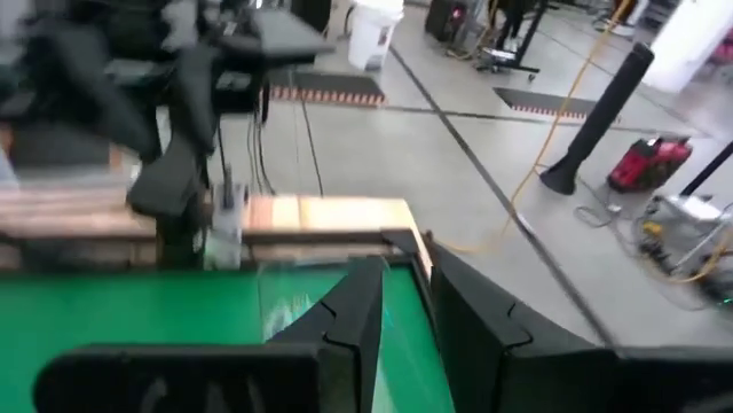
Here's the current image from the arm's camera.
Query: Do you think the surface at [175, 322] or the surface at [630, 200] is closer to the camera?
Result: the surface at [175, 322]
Query: How far apart, point to point, are the surface at [466, 166] and the surface at [288, 166]?
Result: 123 cm
Query: How far is the surface at [630, 200] to the surface at [486, 64]?
Result: 223 cm
Query: Compared with the surface at [486, 64], is the surface at [699, 226] closer to the camera? Return a boolean.
Result: true
